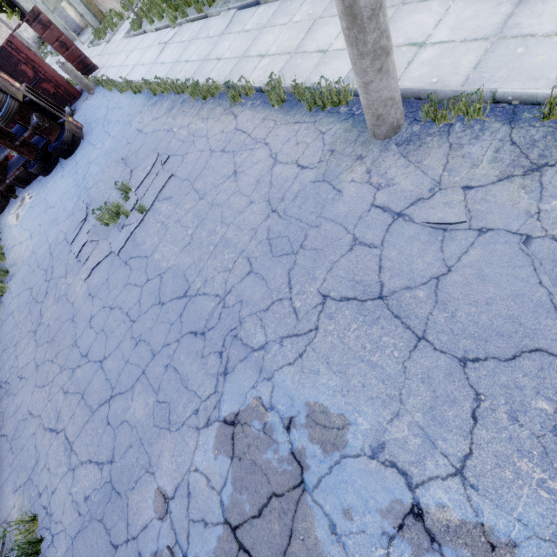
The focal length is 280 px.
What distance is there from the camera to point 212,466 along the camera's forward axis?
11.3ft

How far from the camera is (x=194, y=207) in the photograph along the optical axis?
582cm

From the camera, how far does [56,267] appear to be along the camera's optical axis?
8.09 metres

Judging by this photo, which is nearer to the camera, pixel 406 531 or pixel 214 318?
pixel 406 531

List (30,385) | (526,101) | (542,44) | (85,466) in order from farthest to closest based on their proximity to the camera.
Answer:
(30,385) > (85,466) > (542,44) > (526,101)

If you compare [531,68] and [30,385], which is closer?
[531,68]

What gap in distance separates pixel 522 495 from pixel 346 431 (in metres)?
1.39

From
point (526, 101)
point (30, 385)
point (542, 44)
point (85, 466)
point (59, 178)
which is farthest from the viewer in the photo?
point (59, 178)

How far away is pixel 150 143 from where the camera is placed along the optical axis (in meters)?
8.20

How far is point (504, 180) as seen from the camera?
308cm

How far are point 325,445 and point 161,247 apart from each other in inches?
189

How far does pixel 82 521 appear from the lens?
13.5 feet

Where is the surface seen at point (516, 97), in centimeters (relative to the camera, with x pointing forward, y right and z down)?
(327, 280, -213)

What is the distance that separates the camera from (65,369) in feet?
19.2

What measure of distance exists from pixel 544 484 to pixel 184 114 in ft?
31.5

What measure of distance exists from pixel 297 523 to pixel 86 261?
7.38 meters

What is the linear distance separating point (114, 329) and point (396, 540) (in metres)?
5.46

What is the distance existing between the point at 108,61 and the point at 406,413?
21.1 metres

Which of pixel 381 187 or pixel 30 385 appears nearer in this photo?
pixel 381 187

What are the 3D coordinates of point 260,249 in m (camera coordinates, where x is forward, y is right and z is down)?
(4.46, -0.29, -0.47)

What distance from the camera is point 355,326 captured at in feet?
10.7

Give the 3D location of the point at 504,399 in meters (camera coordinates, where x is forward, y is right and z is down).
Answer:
(2.40, 1.95, 1.05)

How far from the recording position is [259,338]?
3.83 m
